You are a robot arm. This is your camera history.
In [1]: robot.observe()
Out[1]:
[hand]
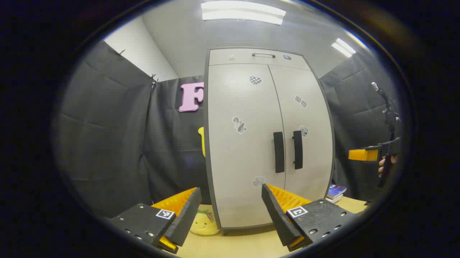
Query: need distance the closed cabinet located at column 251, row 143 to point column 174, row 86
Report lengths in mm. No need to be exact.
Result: 992 mm
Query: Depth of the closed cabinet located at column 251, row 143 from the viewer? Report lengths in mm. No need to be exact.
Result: 379 mm
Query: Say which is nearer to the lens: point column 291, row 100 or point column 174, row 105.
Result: Point column 291, row 100
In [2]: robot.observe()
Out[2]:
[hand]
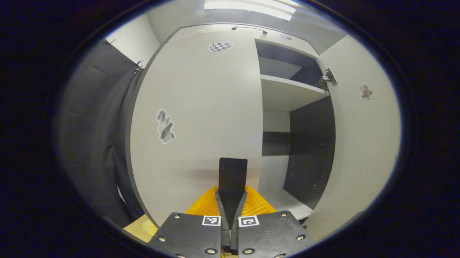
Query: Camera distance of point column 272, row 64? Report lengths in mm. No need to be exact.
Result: 356 mm
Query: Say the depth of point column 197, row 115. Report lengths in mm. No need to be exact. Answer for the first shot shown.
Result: 900 mm
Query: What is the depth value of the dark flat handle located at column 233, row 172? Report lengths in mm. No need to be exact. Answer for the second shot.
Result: 126 mm
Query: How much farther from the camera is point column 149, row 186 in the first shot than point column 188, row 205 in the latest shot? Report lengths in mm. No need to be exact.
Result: 506 mm
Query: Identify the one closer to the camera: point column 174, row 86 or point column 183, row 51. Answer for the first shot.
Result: Point column 174, row 86
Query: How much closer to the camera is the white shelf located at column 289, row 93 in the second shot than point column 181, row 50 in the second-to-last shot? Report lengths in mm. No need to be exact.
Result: 1124 mm
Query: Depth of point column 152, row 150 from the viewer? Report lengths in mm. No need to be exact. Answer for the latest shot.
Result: 185 mm
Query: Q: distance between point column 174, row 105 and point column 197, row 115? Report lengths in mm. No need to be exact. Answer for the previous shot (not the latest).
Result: 241 mm
